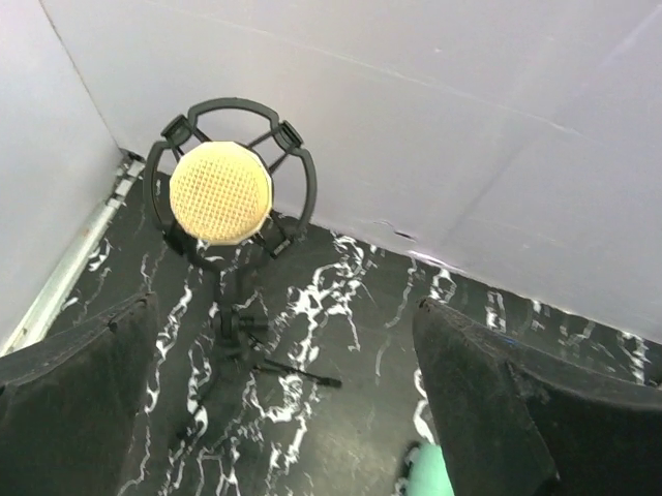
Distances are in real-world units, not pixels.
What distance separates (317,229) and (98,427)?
42.2 centimetres

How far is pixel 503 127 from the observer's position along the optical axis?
1.089 ft

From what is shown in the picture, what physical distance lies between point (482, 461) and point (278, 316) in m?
0.382

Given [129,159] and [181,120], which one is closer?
[181,120]

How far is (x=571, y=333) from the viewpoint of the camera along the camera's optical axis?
1.657 ft

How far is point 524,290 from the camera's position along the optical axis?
0.511m

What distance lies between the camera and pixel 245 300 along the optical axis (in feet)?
1.550

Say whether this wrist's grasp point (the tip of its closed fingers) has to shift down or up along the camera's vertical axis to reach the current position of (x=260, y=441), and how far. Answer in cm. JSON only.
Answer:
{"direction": "down", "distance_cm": 16.6}

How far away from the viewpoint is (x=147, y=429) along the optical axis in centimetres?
41.0

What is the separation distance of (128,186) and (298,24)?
30.9 cm

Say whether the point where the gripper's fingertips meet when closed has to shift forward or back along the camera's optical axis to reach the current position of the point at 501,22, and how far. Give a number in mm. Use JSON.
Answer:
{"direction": "forward", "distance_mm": 118}

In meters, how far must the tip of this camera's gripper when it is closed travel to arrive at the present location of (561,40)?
0.233

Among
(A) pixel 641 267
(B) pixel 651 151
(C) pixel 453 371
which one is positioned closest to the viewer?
(C) pixel 453 371

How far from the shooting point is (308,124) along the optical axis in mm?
389

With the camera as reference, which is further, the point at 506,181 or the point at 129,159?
the point at 129,159

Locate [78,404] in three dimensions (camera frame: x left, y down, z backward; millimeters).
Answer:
(54, 34, -90)

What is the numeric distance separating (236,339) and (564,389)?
1.332ft

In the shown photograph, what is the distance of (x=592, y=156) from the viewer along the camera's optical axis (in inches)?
12.94

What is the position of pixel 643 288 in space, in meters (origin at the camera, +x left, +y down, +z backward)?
(-0.290, 0.038, -0.440)

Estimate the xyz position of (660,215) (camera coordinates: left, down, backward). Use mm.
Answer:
(-246, -24, -355)

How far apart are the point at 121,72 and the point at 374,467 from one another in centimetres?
44.2

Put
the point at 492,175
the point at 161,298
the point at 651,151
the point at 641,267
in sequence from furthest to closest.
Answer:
the point at 161,298, the point at 641,267, the point at 492,175, the point at 651,151

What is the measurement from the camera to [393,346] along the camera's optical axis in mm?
473

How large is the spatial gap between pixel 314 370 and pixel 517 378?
384mm

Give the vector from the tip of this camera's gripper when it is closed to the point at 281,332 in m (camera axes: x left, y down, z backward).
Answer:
(0.036, 0.069, -0.316)

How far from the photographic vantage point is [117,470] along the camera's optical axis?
112 mm

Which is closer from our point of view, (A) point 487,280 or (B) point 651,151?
(B) point 651,151
